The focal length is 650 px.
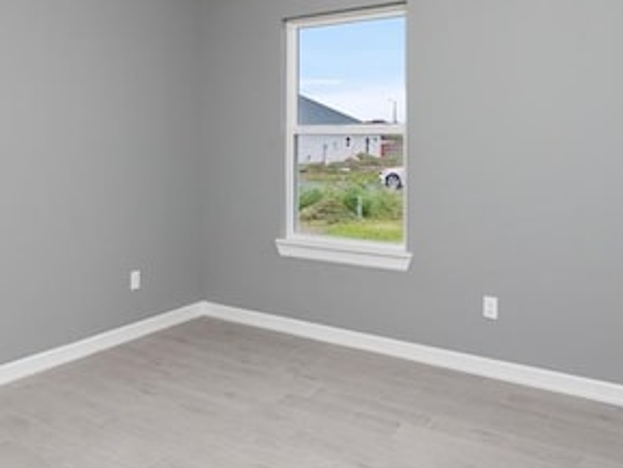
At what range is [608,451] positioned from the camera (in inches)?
111

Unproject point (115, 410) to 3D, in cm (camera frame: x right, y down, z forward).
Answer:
(-91, 80, 304)

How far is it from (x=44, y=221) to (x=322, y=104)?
1.86 metres

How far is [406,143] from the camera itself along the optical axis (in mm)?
3731

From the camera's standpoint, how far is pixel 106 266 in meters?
3.87

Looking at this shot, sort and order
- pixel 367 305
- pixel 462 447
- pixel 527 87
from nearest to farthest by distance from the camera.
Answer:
pixel 462 447, pixel 527 87, pixel 367 305

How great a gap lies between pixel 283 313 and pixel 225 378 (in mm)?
906

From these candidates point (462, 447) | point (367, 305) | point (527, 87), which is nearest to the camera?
point (462, 447)

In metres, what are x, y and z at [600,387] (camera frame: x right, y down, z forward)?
(1.36, 0.70, 3.33)

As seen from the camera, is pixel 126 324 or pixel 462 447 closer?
pixel 462 447

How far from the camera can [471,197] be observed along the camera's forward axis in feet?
11.7

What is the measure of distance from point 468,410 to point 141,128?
2.47m

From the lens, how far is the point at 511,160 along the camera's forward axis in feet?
11.2

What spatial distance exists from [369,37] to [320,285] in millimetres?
1578

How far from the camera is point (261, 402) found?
126 inches

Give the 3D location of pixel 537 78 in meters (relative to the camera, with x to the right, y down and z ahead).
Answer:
(1.13, -0.80, 3.30)

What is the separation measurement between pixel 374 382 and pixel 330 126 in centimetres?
159

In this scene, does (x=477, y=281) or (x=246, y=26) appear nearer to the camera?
(x=477, y=281)

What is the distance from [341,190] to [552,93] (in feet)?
4.67

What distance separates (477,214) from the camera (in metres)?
3.55

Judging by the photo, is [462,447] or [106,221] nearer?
[462,447]

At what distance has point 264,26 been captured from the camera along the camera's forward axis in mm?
4165

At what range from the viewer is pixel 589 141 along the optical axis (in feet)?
10.5
